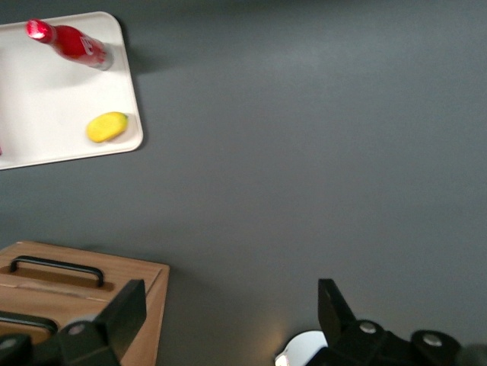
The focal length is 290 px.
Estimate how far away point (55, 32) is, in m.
0.42
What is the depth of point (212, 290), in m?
0.69
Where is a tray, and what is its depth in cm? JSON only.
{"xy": [46, 98], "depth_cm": 58.0}
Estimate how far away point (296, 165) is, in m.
0.63
